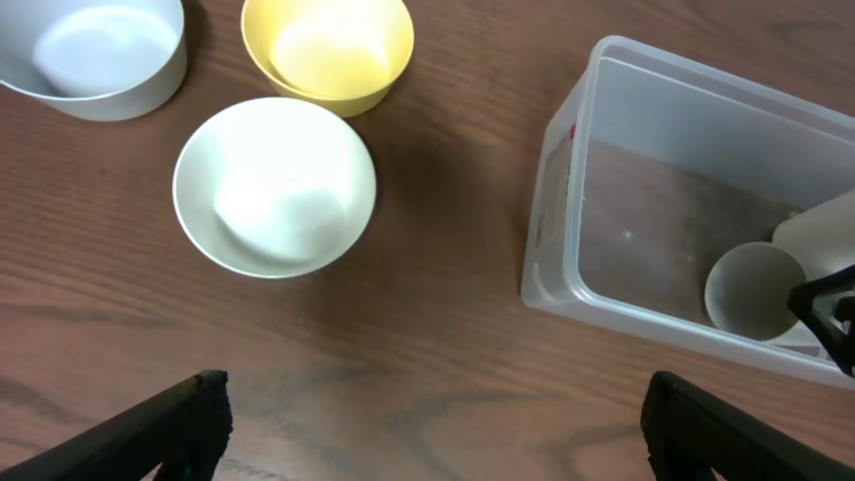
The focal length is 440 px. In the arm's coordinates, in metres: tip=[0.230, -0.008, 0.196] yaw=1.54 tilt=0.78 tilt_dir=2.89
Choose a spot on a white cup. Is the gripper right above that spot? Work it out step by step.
White cup: pixel (274, 182)
Going straight down, the gripper lands at: (360, 380)
Error right in the image ~ -0.070 m
Error up in the image ~ 0.134 m
Image right, in the arm's axes = (cos(yaw), sin(yaw)) = (cos(1.54), sin(1.54)) = (0.031, 1.000)
Image up, in the arm's axes = (-sin(yaw), cos(yaw)) = (-1.000, 0.031)
Move = error right * image right + error up * image up = -0.070 * (0.031, 1.000) + 0.134 * (-1.000, 0.031) = (-0.136, -0.066) m
Target = tip + move = (0.230, -0.008) + (-0.136, -0.066) = (0.094, -0.074) m
Distance to move = sqrt((-0.136)**2 + (-0.066)**2) = 0.151 m
Lined up (within 0.02 m)? 0.151 >= 0.02, so no
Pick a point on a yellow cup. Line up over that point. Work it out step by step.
Yellow cup: pixel (327, 46)
Going straight down, the gripper lands at: (360, 380)
Error right in the image ~ -0.043 m
Error up in the image ~ 0.258 m
Image right, in the arm's axes = (cos(yaw), sin(yaw)) = (cos(1.54), sin(1.54)) = (0.031, 1.000)
Image up, in the arm's axes = (-sin(yaw), cos(yaw)) = (-1.000, 0.031)
Move = error right * image right + error up * image up = -0.043 * (0.031, 1.000) + 0.258 * (-1.000, 0.031) = (-0.259, -0.035) m
Target = tip + move = (0.230, -0.008) + (-0.259, -0.035) = (-0.029, -0.043) m
Distance to move = sqrt((-0.259)**2 + (-0.035)**2) = 0.261 m
Lined up to begin with (within 0.02 m)? 0.261 >= 0.02, so no
